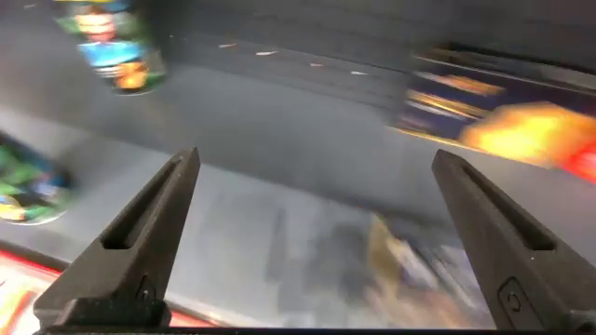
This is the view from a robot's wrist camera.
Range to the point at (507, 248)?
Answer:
81 mm
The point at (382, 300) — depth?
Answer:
277 mm
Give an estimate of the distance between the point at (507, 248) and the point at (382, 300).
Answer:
221 mm
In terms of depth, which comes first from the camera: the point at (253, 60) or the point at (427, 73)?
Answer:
The point at (427, 73)
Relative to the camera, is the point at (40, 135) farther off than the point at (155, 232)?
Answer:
Yes
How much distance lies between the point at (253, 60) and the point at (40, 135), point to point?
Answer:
285 mm
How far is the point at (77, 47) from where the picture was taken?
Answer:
466 mm
